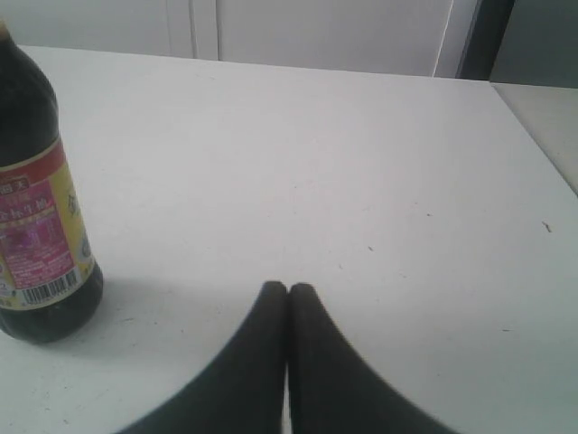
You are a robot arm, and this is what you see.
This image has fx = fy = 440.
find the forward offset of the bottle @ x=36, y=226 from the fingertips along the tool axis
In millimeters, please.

112 millimeters

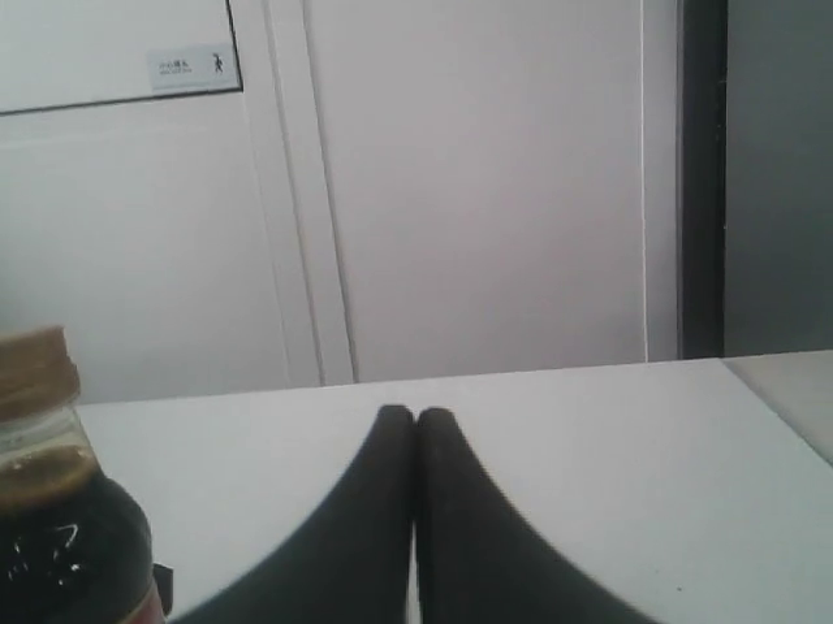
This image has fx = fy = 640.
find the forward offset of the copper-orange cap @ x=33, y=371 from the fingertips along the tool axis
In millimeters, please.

101 millimeters

